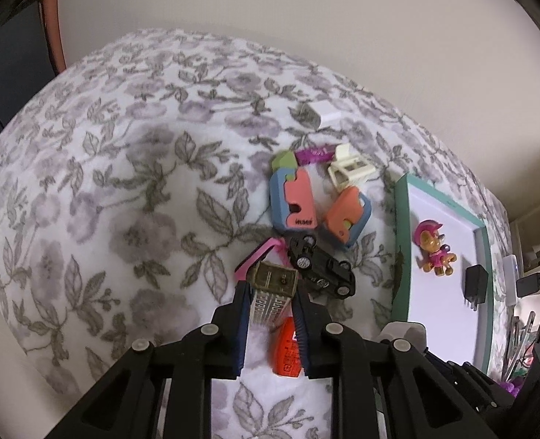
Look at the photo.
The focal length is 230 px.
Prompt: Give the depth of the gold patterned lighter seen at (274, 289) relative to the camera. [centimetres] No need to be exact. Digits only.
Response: 11

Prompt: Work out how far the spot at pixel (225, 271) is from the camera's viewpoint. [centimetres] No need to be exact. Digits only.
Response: 19

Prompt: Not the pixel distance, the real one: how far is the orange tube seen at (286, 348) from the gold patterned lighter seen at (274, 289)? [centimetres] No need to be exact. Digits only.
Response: 9

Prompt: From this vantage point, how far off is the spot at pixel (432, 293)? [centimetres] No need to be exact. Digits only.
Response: 22

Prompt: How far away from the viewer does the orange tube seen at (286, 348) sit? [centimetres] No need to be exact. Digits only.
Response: 16

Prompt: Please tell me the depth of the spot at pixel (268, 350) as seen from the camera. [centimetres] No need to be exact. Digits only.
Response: 17

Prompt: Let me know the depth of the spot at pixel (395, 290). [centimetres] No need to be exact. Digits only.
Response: 21

